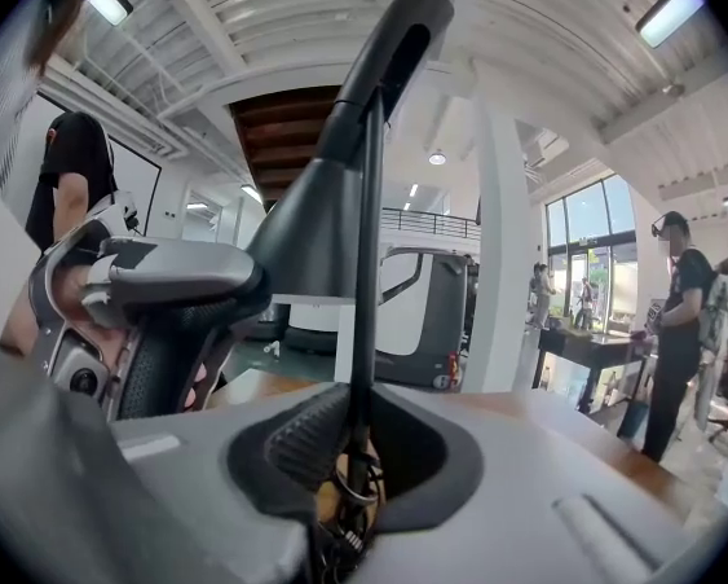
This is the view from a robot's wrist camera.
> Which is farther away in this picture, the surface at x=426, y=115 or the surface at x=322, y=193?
surface at x=426, y=115
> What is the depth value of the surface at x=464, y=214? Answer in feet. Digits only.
21.1
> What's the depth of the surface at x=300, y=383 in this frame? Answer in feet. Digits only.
1.9
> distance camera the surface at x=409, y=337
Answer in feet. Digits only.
4.6
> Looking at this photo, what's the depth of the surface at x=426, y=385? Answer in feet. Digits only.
4.5
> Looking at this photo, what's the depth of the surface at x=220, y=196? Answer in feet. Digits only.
9.4
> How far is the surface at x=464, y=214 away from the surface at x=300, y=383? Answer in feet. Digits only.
25.3
